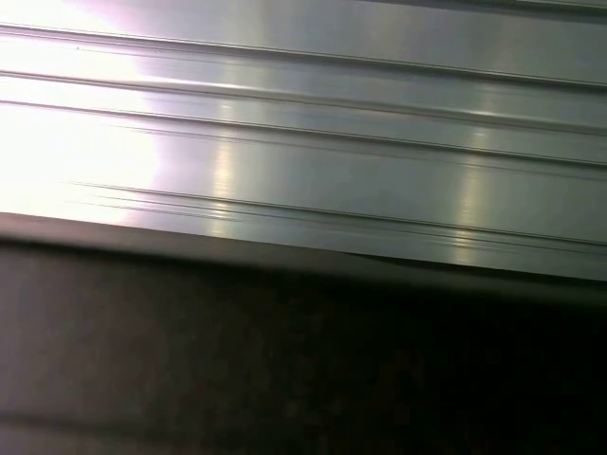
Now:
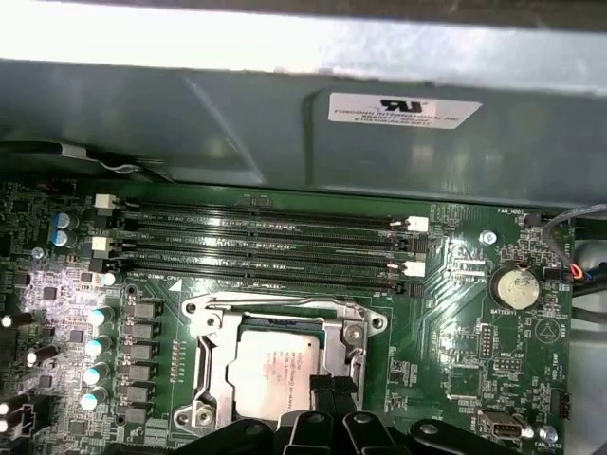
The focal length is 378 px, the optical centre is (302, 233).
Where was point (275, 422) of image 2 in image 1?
out of view
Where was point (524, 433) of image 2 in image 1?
out of view
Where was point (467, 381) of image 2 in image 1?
out of view
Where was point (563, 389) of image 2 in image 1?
out of view
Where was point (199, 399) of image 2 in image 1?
out of view
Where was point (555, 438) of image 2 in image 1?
out of view
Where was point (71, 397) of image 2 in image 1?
out of view
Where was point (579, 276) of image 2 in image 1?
out of view
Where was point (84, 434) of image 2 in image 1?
out of view
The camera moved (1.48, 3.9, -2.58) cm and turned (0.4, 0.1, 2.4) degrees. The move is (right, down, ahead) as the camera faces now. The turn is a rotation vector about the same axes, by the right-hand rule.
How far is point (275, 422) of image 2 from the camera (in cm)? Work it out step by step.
Same point in image 1: out of view, so can't triangulate
Estimated depth ≈ 18.2 cm
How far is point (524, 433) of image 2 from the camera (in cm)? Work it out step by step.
Same point in image 1: out of view, so can't triangulate
Estimated depth ≈ 17.1 cm
